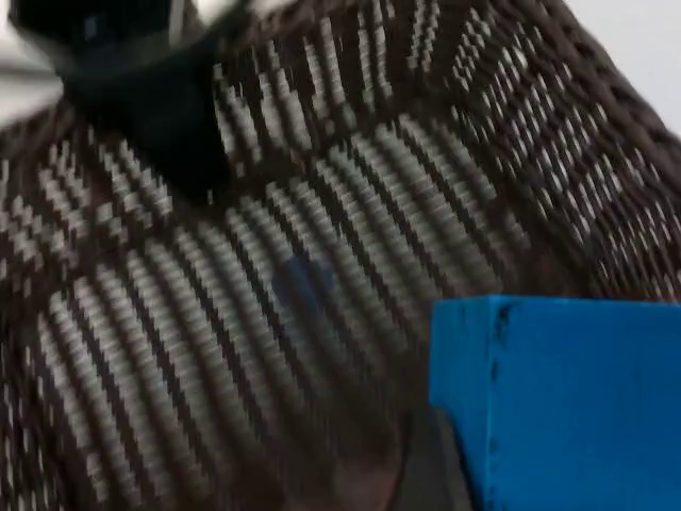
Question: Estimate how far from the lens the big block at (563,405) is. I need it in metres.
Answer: about 0.095 m

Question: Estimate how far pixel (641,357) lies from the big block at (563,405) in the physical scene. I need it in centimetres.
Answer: about 1.3 cm

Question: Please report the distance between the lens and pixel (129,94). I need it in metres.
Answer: about 0.213 m

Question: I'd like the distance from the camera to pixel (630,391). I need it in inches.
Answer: about 3.7 in

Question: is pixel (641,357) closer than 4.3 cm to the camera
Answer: no

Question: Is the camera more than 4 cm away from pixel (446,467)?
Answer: yes

